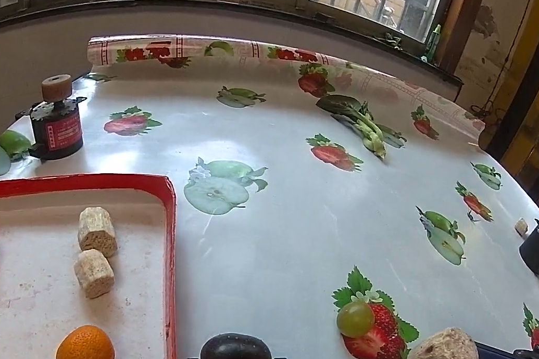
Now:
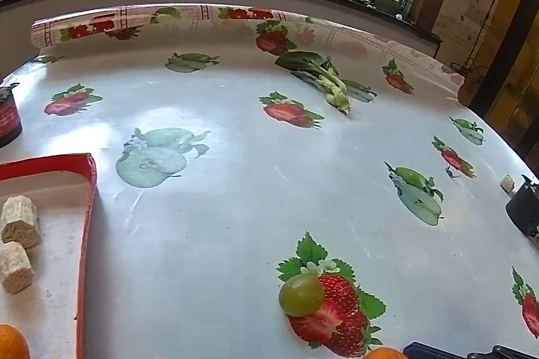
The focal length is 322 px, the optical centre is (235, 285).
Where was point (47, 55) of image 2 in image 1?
[99, 73]
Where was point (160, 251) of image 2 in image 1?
[231, 273]
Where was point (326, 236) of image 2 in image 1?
[370, 271]
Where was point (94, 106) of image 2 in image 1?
[154, 131]
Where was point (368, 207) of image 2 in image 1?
[403, 246]
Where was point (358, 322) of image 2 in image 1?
[397, 344]
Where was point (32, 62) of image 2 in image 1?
[84, 78]
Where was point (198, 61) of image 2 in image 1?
[246, 96]
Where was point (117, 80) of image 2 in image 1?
[173, 107]
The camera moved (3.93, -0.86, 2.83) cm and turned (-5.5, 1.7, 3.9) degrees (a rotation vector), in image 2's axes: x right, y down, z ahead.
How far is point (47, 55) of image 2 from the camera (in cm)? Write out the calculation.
In image 1: (99, 73)
Lens distortion: too large to triangulate
Estimated depth ≈ 37.8 cm
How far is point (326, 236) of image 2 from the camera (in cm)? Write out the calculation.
In image 1: (370, 271)
Lens distortion: too large to triangulate
Estimated depth ≈ 23.8 cm
